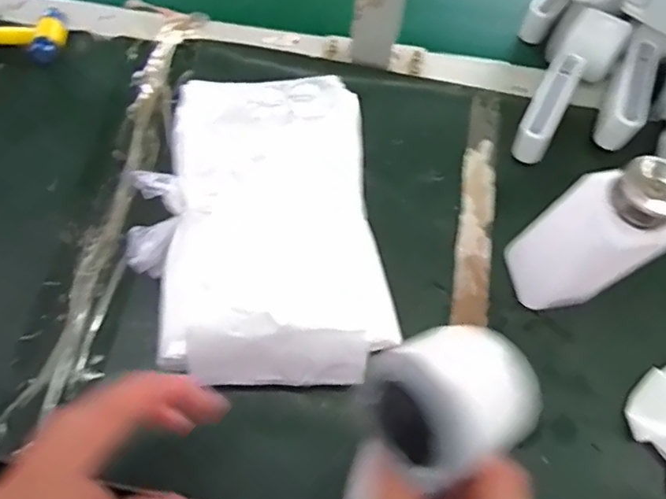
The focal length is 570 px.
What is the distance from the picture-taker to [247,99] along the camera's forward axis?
18.54 inches

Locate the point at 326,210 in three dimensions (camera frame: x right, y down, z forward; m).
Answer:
(-0.006, -0.032, 0.463)

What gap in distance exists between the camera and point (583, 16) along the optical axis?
0.539 m

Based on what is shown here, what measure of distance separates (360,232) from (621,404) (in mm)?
242

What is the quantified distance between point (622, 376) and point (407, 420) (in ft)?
0.961

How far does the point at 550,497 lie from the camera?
1.428 feet

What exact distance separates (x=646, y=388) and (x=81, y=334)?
1.462ft

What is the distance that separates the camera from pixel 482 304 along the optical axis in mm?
488

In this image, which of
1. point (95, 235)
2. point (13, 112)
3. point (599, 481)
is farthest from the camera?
point (13, 112)

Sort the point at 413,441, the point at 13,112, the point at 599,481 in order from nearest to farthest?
the point at 413,441 < the point at 599,481 < the point at 13,112

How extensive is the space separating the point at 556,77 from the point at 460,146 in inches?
4.01

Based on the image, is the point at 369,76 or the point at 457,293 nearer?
the point at 457,293

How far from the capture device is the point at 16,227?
55.1 cm

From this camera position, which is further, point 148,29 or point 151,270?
point 148,29

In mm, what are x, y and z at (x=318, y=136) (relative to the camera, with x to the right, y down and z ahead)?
(-14, -95, 479)

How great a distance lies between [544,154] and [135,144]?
0.378 metres

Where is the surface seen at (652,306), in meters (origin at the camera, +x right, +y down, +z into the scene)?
(0.262, 0.047, 0.490)

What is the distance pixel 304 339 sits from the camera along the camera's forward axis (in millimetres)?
415

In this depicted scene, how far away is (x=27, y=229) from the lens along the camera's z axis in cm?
55.1

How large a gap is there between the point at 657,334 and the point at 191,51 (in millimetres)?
486

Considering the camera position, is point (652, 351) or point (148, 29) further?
point (148, 29)

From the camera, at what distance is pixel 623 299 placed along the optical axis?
19.22 inches

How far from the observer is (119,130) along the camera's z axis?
52.3 centimetres
